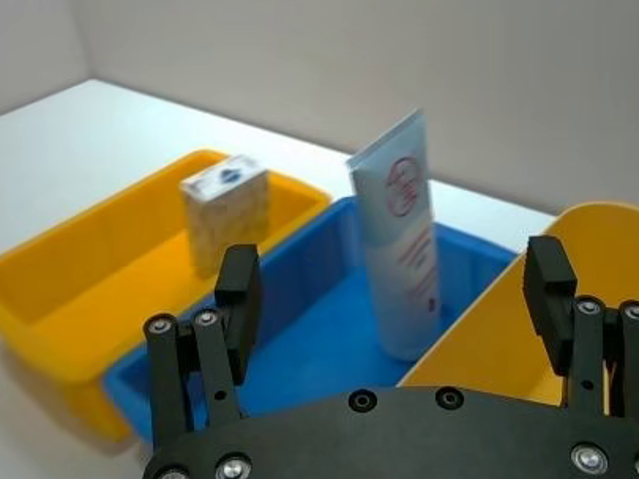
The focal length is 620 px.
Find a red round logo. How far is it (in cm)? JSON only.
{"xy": [403, 178], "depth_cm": 36.7}
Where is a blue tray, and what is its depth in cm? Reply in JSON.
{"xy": [319, 344], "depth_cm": 46.4}
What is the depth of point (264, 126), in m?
0.777
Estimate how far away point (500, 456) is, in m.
0.105
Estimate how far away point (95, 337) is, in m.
0.485
